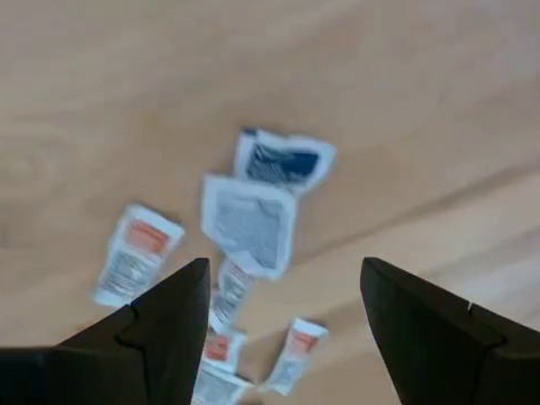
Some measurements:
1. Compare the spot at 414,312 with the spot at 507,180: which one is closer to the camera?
The spot at 414,312
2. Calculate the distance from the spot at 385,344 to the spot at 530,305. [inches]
Around 8.9 inches
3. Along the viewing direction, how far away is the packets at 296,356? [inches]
Around 9.2 inches
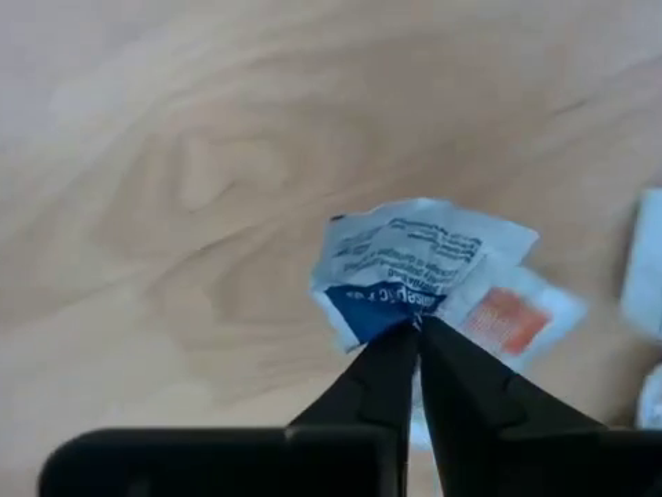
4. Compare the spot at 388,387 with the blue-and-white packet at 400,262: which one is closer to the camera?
The spot at 388,387
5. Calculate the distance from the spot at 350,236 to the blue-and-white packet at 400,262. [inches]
Around 0.5 inches
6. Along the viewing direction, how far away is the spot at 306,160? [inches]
Around 4.0 inches
